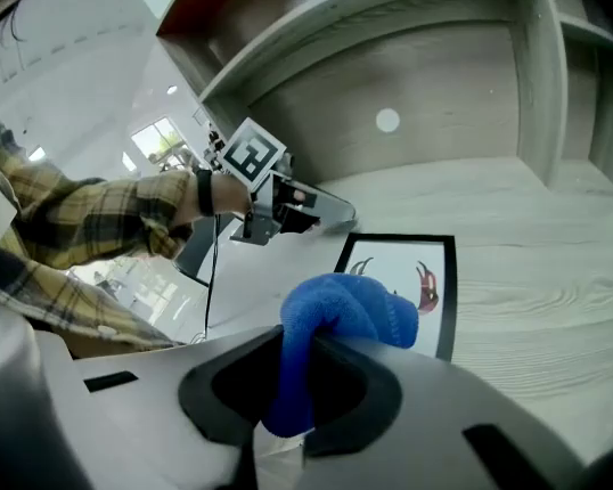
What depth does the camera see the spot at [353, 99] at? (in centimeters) 29 cm, roughly.
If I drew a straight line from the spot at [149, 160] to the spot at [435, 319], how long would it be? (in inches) Straight line: 182 in.
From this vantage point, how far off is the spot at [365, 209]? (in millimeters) That's 322 mm.
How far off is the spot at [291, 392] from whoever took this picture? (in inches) Looks like 4 in.
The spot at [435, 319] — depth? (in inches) The depth is 6 in.
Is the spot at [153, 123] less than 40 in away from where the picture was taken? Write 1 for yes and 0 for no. 0
